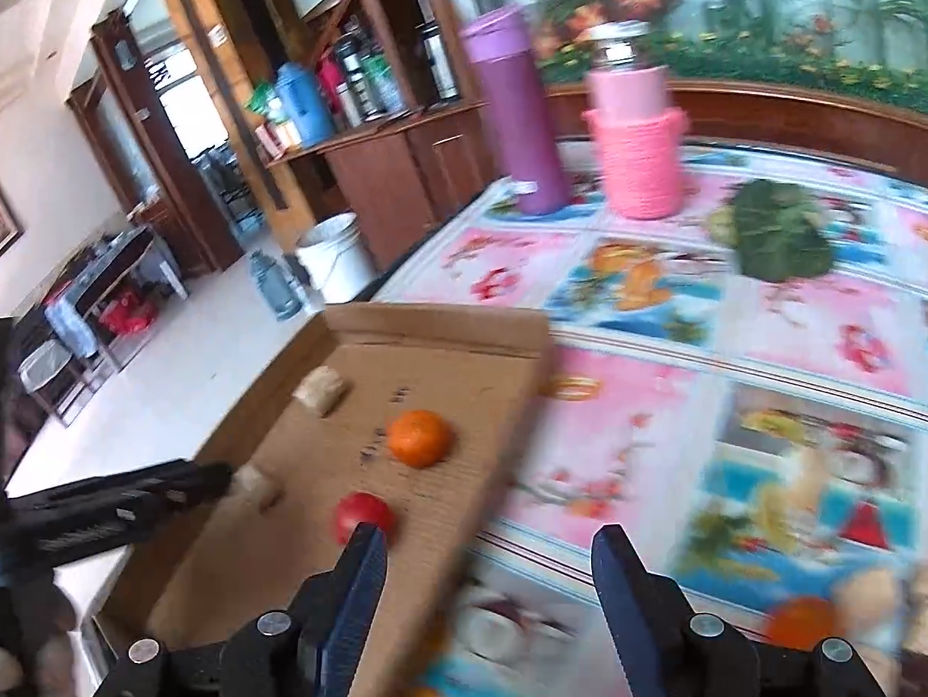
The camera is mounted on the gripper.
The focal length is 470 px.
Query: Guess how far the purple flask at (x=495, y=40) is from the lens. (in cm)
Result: Around 32.0 centimeters.
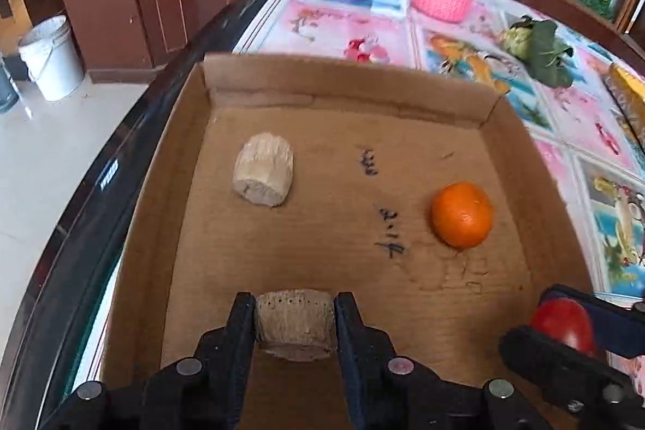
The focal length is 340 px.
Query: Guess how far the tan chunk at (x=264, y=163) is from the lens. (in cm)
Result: Around 15.6 centimeters.
